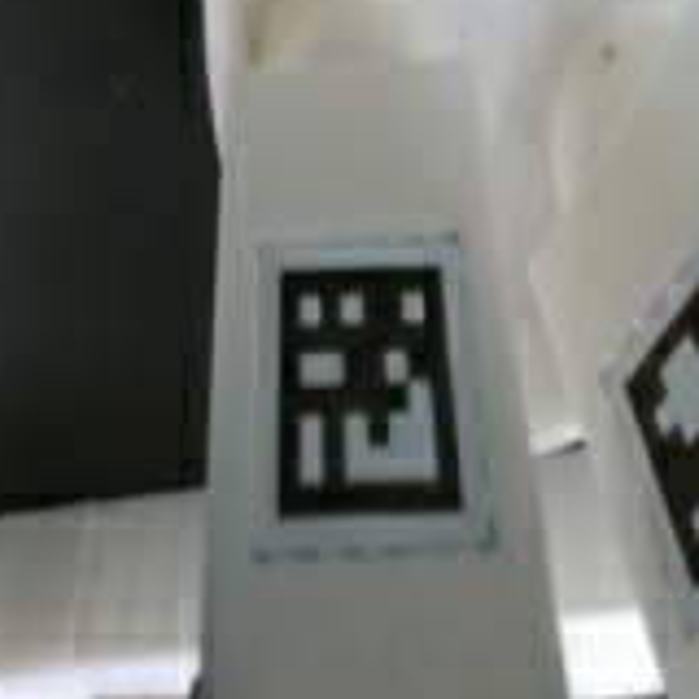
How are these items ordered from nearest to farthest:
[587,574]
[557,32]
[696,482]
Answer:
[696,482], [557,32], [587,574]

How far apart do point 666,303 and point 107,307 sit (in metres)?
0.12

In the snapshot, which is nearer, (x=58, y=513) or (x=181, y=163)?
(x=181, y=163)

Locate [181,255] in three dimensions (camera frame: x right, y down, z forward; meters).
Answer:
(-0.038, -0.012, 0.156)

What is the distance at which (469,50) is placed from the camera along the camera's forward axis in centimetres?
13.4

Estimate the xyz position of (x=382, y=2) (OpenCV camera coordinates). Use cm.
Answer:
(0.6, -3.5, 12.5)

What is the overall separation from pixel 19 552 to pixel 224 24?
115mm

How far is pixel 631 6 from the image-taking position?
0.413ft

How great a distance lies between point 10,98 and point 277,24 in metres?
0.06

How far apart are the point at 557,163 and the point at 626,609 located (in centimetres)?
6.2

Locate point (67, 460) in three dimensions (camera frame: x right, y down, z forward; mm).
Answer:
(-74, 16, 178)

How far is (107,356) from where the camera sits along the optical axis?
6.54 inches

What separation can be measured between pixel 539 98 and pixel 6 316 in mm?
122

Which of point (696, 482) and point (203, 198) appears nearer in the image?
point (696, 482)

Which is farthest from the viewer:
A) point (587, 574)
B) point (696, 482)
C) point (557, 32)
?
point (587, 574)

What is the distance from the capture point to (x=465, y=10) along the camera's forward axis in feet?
0.43

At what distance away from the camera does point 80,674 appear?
0.528ft

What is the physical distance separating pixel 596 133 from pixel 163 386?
0.10 meters

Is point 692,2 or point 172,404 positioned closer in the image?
point 692,2

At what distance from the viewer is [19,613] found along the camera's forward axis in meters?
0.17

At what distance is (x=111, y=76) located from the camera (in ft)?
0.46

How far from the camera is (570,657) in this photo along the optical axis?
0.534ft

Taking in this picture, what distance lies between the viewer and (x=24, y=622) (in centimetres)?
16.6
